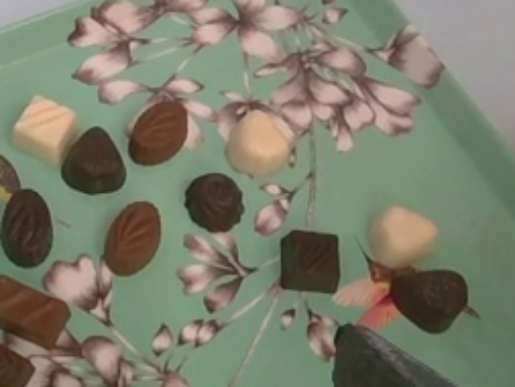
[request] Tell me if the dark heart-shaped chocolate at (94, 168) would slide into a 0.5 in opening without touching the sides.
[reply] No
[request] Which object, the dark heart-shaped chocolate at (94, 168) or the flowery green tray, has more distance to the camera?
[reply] The flowery green tray
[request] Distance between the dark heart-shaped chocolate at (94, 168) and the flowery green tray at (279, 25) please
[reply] Approximately 5.8 in
